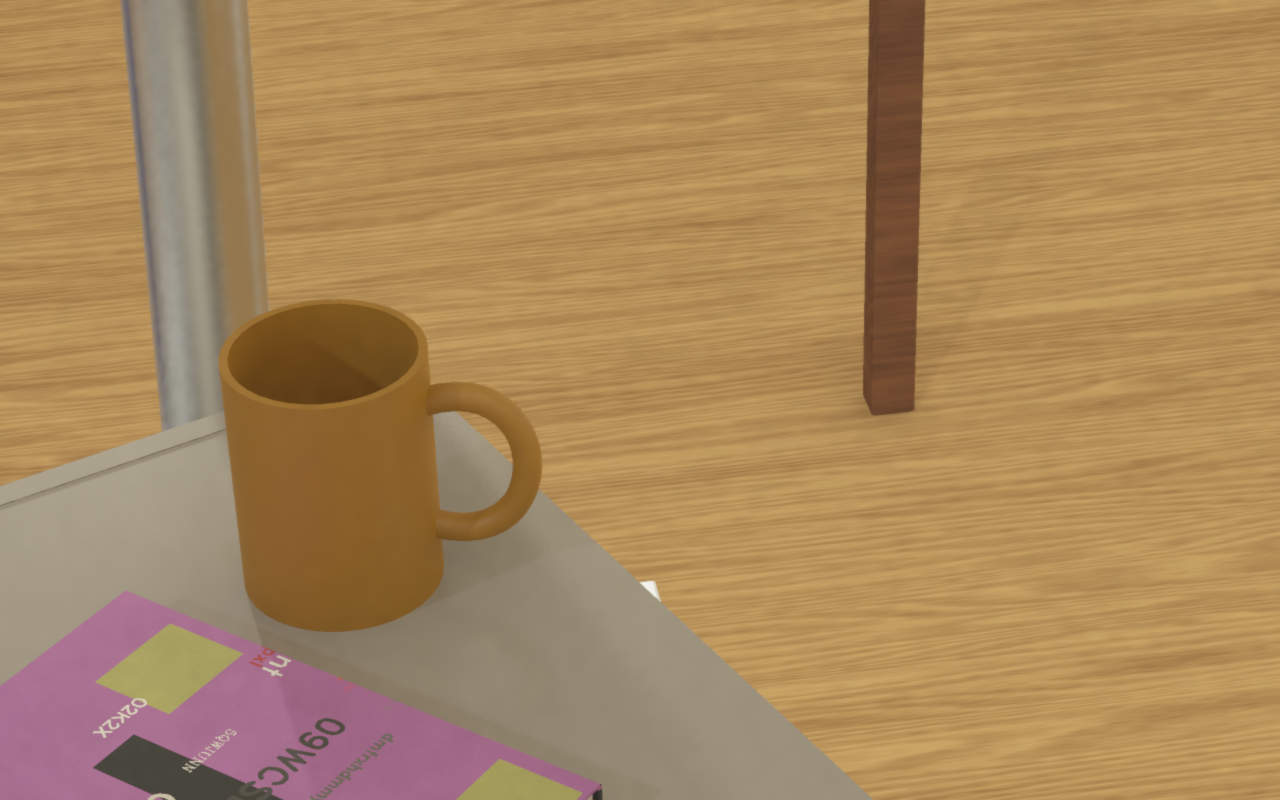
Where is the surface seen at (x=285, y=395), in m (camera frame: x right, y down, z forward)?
(-0.122, -0.002, 1.050)

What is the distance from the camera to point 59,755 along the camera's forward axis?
95.7 cm

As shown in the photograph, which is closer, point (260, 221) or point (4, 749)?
point (4, 749)

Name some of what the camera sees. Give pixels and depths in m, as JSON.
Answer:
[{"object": "mug", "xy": [350, 464], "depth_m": 0.994}]

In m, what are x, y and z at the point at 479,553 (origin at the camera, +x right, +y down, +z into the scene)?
(-0.056, 0.054, 1.066)

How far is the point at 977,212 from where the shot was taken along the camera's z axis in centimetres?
407.3

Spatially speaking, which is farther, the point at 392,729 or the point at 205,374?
the point at 205,374

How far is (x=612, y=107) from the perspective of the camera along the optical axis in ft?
14.296

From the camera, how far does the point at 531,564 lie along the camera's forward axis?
1.059 m

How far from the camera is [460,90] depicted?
441.5 cm

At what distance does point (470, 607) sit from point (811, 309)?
285.4cm

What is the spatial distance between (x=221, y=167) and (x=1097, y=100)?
3201 mm

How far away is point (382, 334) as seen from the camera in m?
1.037

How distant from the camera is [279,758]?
37.54 inches

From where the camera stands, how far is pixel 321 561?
1014 millimetres

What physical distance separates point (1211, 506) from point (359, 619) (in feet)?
8.427

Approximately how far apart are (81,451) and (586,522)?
0.629m
